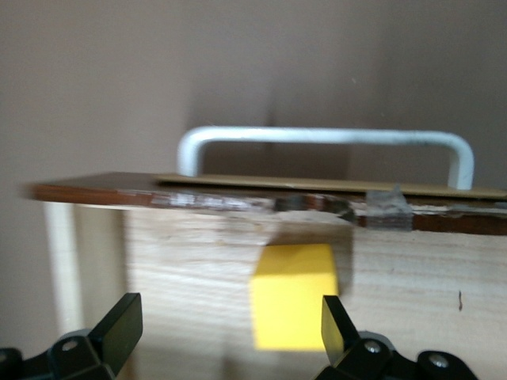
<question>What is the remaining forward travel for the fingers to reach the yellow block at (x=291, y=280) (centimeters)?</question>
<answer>1.7 cm.</answer>
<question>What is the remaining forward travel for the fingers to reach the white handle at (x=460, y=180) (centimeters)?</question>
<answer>0.9 cm.</answer>
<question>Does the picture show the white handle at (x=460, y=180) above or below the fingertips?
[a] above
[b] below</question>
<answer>[a] above</answer>
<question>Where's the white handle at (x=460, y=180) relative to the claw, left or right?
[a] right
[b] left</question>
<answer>[a] right</answer>
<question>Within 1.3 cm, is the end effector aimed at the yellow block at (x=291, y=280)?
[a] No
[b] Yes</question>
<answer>[a] No</answer>
